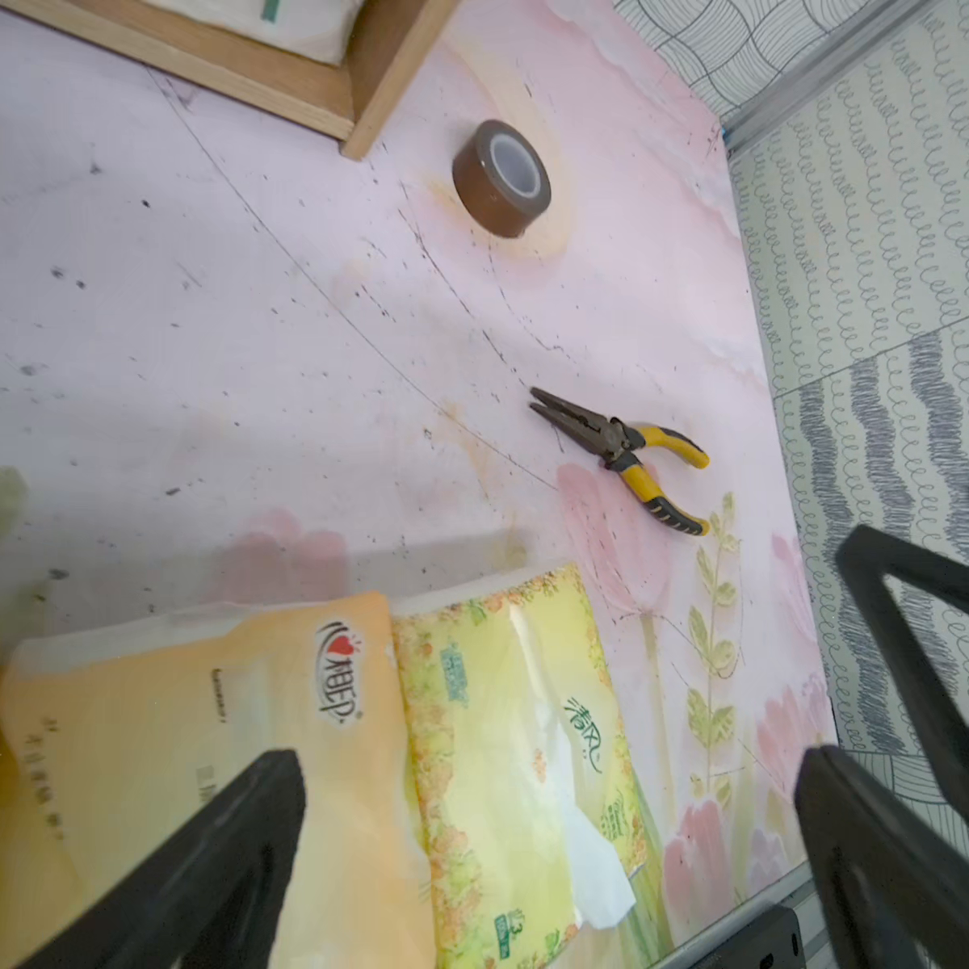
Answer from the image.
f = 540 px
fingertip distance (the tape roll at pixel [498, 169]): 0.31 m
